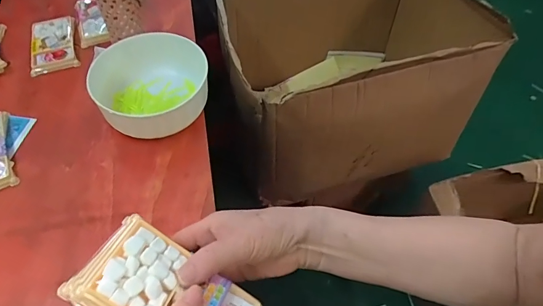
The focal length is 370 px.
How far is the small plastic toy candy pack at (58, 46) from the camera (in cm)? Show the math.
Edges: (54, 18), (54, 71)
Physical span ~ 9.3 cm
Span in the image = 71 - 18 = 53 px
Distance from the camera = focal length * physical span / span in the image = 370 * 9.3 / 53 = 64.9 cm
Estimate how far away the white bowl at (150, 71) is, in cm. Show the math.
Edges: (86, 85), (207, 85)
Physical span ~ 17.3 cm
Span in the image = 207 - 86 = 121 px
Distance from the camera = focal length * physical span / span in the image = 370 * 17.3 / 121 = 52.9 cm
